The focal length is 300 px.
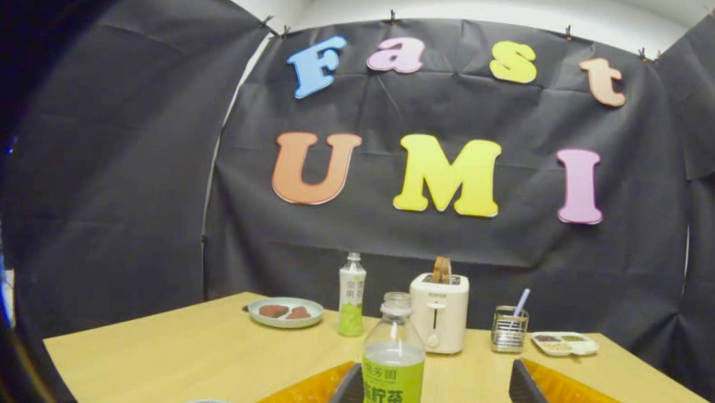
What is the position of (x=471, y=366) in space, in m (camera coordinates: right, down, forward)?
(0.205, 0.365, 0.460)

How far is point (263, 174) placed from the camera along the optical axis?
111.9 cm

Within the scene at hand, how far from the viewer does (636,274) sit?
59.3 cm

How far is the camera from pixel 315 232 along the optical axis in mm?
993

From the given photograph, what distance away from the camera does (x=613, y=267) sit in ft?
2.111

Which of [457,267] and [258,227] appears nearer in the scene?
[457,267]

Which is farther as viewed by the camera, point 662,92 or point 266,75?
point 266,75

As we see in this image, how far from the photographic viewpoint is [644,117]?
0.661 meters

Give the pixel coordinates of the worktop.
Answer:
[147,370]

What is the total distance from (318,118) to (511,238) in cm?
85.3

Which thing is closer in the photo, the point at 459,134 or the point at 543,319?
the point at 543,319

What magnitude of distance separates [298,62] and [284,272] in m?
1.037

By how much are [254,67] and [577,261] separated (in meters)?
1.701

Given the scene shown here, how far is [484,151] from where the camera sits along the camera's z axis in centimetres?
89.6

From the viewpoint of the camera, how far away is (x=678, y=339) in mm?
402

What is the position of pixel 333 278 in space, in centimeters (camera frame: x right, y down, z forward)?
(-8.5, 27.9, 93.5)

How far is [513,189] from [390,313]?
76.0cm

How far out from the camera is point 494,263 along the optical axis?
2.643 feet
